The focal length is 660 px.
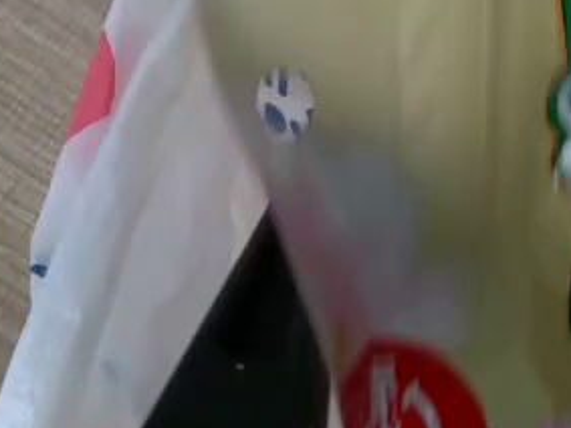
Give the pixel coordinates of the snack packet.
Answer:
[444,124]

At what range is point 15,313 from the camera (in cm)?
21.1

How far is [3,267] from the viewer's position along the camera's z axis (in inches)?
8.37

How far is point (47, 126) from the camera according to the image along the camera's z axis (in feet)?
0.705

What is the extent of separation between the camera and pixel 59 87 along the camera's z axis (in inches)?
8.51

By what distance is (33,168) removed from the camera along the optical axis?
0.703 ft

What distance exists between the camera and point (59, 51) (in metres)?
0.217
